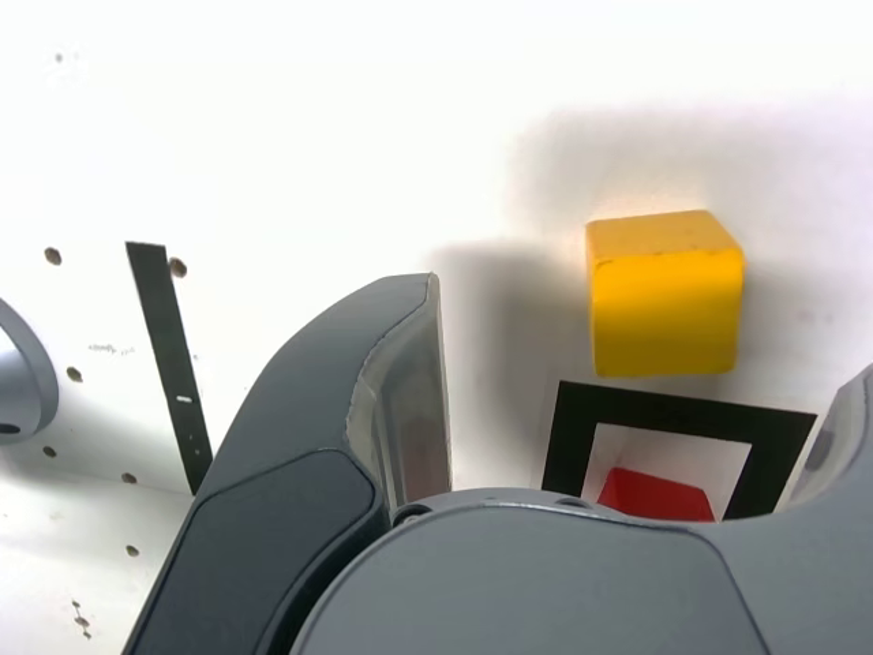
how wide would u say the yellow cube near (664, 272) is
Approximately 1.6in.
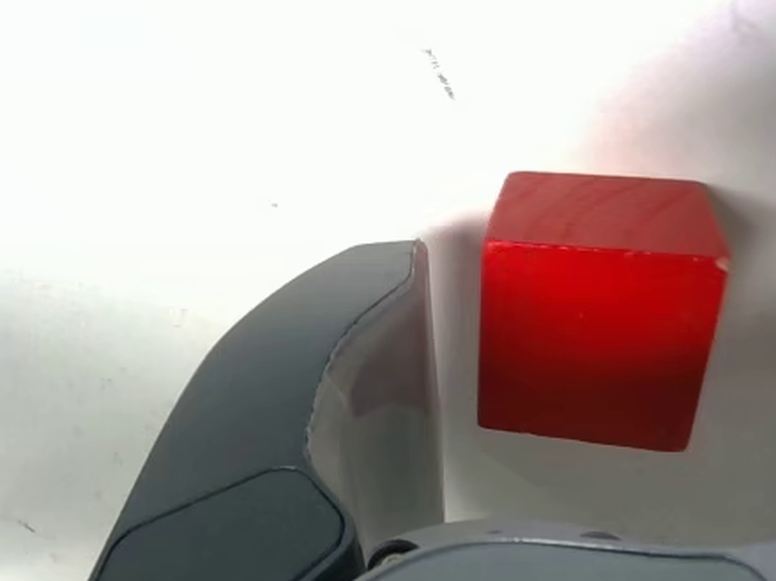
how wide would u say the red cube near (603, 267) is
Approximately 1.5in.
